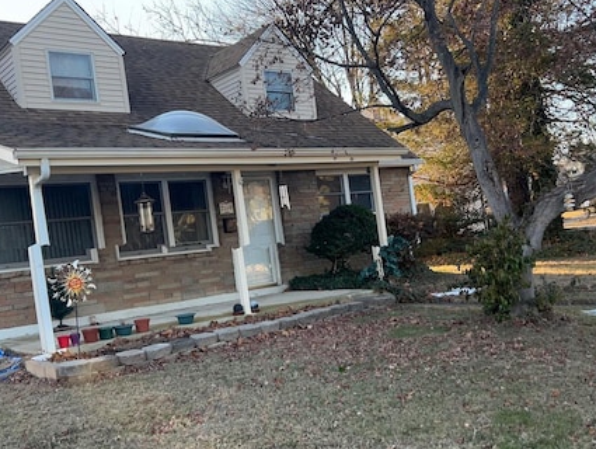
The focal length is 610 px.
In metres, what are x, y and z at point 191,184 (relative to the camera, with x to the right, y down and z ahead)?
(-1.97, -0.73, 11.24)

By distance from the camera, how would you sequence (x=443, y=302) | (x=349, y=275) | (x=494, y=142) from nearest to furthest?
1. (x=443, y=302)
2. (x=349, y=275)
3. (x=494, y=142)

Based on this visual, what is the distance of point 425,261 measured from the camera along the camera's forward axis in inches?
665

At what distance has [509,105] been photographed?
55.0 ft

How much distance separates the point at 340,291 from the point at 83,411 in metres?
6.38

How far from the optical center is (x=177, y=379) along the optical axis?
595 cm

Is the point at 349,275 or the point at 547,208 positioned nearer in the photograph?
the point at 547,208

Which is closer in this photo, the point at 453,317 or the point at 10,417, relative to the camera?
the point at 10,417

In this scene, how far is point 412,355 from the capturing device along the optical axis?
6.28 m

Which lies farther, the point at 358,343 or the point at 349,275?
the point at 349,275

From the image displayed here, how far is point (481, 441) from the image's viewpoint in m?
3.90

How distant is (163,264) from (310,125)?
14.4 feet

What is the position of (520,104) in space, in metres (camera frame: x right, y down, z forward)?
(6.04, -3.24, 17.00)

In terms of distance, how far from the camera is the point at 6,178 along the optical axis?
9.17 m

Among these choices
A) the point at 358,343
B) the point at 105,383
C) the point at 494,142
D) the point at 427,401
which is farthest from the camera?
the point at 494,142

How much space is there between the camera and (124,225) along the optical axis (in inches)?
406

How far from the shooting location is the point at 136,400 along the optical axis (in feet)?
17.3

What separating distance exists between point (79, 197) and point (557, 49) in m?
8.46

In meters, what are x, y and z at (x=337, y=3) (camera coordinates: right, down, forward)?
(0.49, -2.81, 7.97)

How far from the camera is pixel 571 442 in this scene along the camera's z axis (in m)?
3.78

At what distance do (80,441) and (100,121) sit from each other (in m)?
7.06

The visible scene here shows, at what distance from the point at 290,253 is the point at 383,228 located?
197cm

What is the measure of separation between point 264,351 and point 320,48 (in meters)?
4.19
